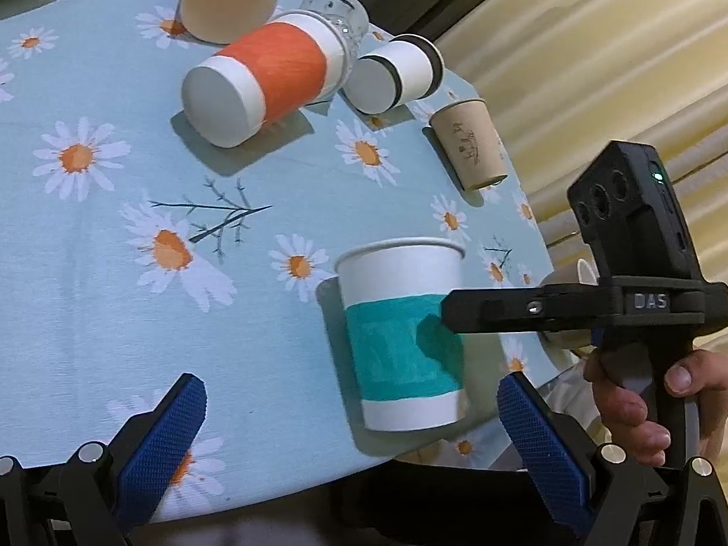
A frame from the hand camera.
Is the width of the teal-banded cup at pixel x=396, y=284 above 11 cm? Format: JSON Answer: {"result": false}
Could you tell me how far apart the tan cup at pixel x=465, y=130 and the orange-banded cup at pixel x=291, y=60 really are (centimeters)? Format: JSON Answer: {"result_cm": 22.0}
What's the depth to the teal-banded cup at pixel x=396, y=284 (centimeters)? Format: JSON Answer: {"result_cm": 16.7}
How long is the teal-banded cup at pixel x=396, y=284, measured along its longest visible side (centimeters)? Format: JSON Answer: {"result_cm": 9.2}
